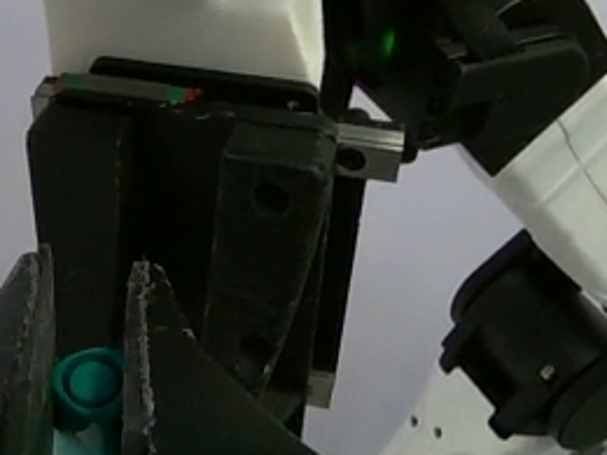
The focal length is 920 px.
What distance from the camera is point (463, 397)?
0.532 meters

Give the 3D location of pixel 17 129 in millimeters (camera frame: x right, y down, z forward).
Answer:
(-265, -91, 817)

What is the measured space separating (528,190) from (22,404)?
0.999 feet

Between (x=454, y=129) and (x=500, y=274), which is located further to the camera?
(x=500, y=274)

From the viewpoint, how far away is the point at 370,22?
0.281 m

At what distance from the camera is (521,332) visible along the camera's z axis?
0.506 metres

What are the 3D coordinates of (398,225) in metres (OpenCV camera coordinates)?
(0.081, -0.003, 0.846)

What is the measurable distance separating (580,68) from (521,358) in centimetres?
23.9

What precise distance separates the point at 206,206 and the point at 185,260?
1.5 centimetres

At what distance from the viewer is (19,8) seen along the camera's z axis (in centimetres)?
77.8

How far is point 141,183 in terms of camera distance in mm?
194

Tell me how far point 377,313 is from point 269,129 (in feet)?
2.311

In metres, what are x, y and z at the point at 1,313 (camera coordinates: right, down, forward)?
(-0.038, 0.011, 0.112)

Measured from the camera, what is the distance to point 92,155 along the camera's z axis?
180 millimetres

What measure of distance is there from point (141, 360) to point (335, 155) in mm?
100

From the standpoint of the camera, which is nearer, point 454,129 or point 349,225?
point 349,225

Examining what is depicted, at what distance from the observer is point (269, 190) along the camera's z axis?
0.180m

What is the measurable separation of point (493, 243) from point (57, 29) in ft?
2.292

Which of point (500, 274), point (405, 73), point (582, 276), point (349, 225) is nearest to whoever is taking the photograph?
point (349, 225)

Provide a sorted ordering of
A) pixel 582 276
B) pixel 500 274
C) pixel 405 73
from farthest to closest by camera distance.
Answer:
pixel 500 274 → pixel 582 276 → pixel 405 73

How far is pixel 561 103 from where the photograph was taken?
302 millimetres

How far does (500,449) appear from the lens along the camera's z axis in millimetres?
520
